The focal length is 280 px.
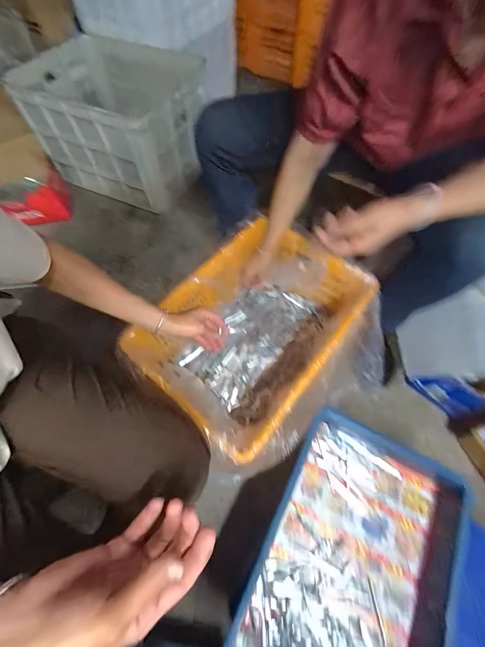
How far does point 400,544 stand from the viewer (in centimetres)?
50.7

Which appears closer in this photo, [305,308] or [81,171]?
[305,308]

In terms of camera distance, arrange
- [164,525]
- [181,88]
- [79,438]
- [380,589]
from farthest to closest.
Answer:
[181,88]
[380,589]
[79,438]
[164,525]

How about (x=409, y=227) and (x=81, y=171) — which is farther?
(x=81, y=171)

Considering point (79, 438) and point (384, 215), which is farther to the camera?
point (384, 215)

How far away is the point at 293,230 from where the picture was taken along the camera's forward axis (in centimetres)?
68.1

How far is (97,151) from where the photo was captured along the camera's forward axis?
95.7 cm

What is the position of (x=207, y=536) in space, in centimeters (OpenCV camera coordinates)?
(-2.8, 17.6, 23.0)

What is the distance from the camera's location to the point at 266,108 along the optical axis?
1.886 feet

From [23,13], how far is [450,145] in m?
1.89

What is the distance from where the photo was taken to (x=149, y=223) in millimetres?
1076

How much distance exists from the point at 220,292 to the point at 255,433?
13.80 inches

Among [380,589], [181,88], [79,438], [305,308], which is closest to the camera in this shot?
[79,438]

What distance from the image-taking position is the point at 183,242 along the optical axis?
3.445 feet

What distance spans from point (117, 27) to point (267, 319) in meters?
1.20

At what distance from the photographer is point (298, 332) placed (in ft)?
2.51

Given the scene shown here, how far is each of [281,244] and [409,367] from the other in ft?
1.78

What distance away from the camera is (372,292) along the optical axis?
60.9cm

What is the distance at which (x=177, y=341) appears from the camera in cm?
74.7

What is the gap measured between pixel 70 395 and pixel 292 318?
0.58 metres

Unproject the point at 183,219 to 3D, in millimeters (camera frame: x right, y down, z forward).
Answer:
(-221, -390, 1050)

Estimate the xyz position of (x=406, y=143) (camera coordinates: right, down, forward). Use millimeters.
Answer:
(315, -347, 537)

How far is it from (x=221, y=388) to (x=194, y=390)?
68mm
